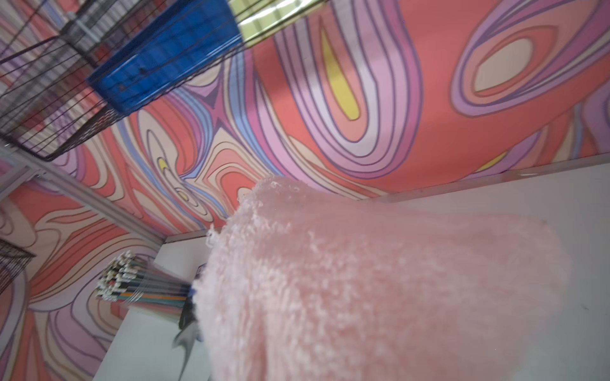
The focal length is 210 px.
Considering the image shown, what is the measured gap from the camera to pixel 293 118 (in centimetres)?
38.3

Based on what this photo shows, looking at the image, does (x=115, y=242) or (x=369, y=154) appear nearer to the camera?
(x=369, y=154)

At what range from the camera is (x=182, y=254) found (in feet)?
2.150

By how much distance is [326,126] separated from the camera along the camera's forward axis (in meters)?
0.383

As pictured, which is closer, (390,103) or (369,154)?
(390,103)

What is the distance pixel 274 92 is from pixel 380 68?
165 mm

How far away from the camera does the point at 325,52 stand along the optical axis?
303 mm

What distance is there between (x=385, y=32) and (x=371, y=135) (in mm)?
146

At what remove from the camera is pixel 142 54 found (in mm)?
152

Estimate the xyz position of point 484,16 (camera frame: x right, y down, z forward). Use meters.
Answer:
(0.225, -0.191, 0.251)

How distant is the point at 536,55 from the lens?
0.268 metres

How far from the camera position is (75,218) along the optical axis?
0.599m

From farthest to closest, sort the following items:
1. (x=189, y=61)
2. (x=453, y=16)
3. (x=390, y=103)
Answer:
(x=390, y=103), (x=453, y=16), (x=189, y=61)

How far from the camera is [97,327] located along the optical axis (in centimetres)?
59.7

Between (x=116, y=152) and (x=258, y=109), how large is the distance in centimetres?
38.1

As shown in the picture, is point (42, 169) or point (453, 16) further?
point (42, 169)

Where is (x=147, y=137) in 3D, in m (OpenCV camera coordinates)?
(-0.318, -0.106, 0.463)

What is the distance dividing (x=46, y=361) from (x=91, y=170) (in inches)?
17.24

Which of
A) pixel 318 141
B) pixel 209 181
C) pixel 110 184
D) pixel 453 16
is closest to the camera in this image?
pixel 453 16

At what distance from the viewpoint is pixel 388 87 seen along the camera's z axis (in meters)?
0.321

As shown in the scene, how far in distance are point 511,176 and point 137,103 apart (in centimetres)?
54.7

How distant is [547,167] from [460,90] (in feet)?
0.696

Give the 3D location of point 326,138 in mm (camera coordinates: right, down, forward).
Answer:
(60, -91, 399)
